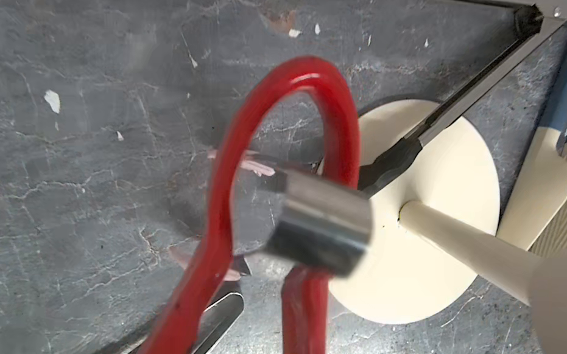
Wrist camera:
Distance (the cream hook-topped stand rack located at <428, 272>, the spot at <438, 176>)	61mm.
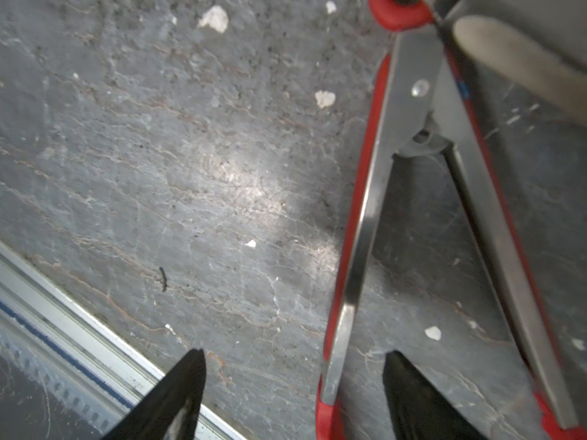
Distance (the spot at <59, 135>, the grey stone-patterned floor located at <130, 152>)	45mm.
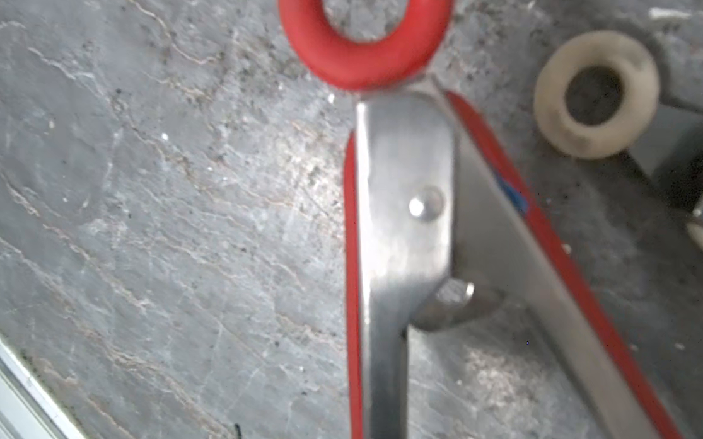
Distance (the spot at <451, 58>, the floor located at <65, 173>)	146mm.
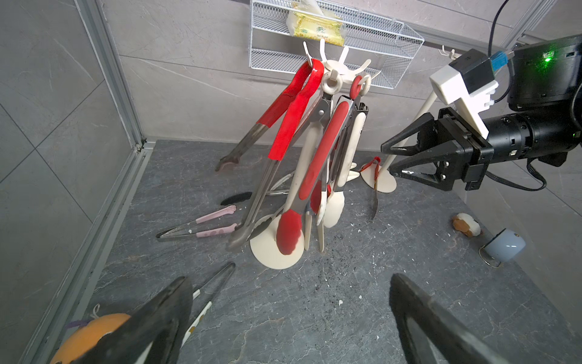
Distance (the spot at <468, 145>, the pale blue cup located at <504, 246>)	545mm.
